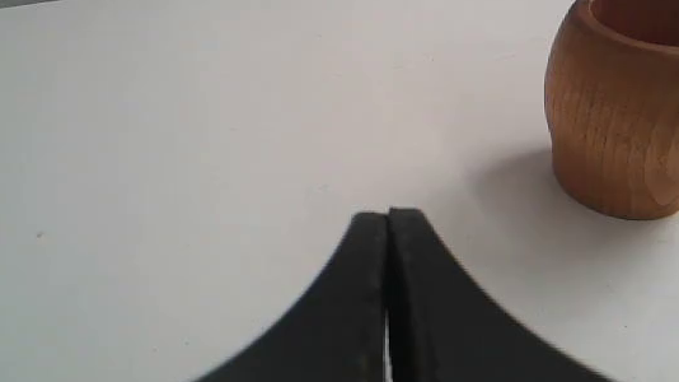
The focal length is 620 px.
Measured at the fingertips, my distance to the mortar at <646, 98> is 197 mm.
